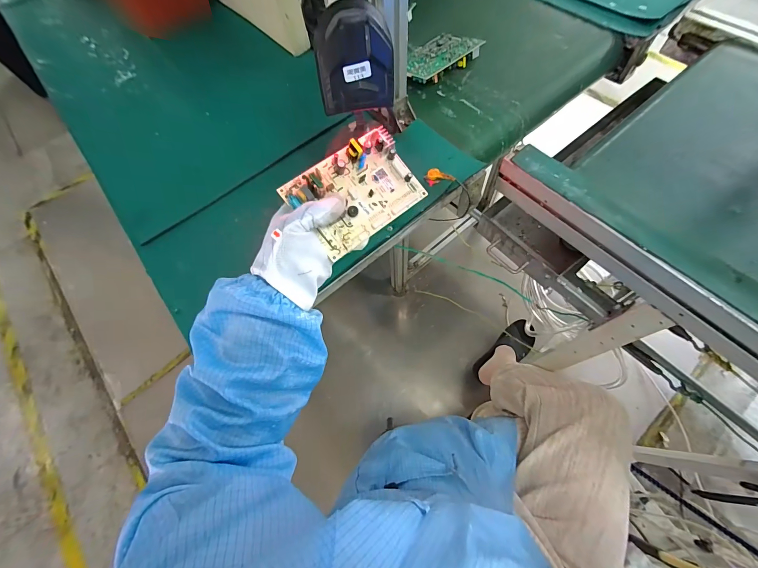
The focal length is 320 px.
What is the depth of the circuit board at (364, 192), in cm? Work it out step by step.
Endpoints: (284, 202), (390, 133)
Physical size ~ 13.9 cm
Size in pixels = sqrt((390 - 284)**2 + (202 - 133)**2) = 126 px
Depth = focal length * physical size / size in pixels = 320 * 13.9 / 126 = 35.3 cm
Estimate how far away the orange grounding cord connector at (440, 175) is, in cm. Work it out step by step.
Endpoints: (426, 180), (453, 176)
Physical size ~ 3.8 cm
Size in pixels = sqrt((453 - 426)**2 + (180 - 176)**2) = 27 px
Depth = focal length * physical size / size in pixels = 320 * 3.8 / 27 = 45.0 cm
